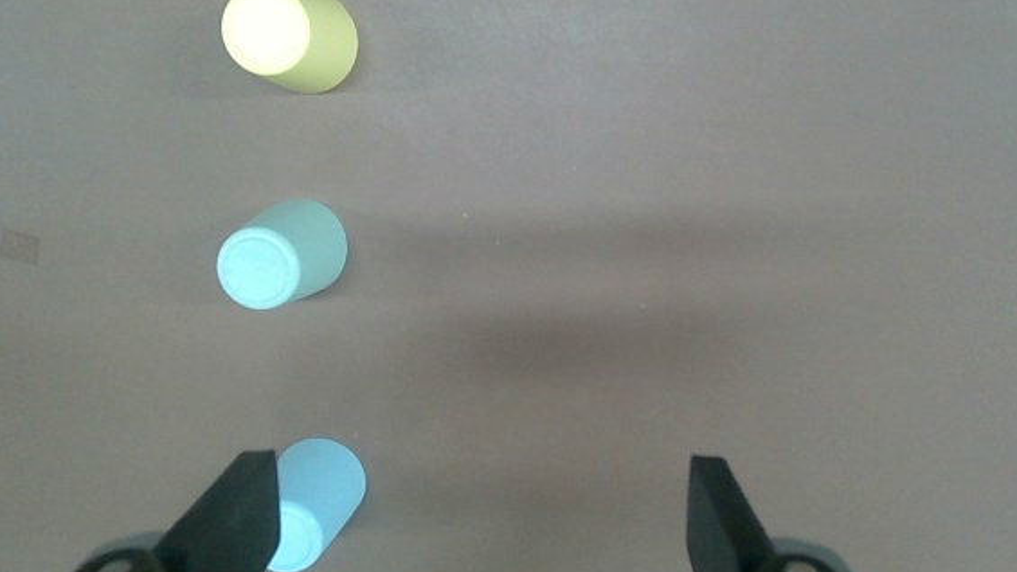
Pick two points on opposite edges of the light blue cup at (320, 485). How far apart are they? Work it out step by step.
Real size ~ 9.5 cm
Edge pixels: (313, 563), (325, 440)
Size in the image = sqrt((325 - 313)**2 + (563 - 440)**2) = 124 px
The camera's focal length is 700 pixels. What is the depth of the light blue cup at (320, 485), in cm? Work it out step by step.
Depth = focal length * real size / size in the image = 700 * 9.5 / 124 = 53.6 cm
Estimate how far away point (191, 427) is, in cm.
56.6
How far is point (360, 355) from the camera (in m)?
0.556
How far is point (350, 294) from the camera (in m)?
0.549
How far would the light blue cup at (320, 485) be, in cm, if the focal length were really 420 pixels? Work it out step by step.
Depth = focal length * real size / size in the image = 420 * 9.5 / 124 = 32.2 cm
